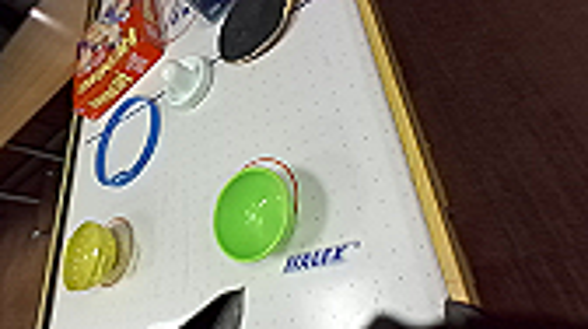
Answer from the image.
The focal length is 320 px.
closer: the yellow-green bowl seen at (89,253) or the green bowl seen at (253,211)	the green bowl
Distance (the gaming table, the yellow-green bowl seen at (89,253))	0.491 metres
object width the green bowl seen at (253,211)	0.108 metres
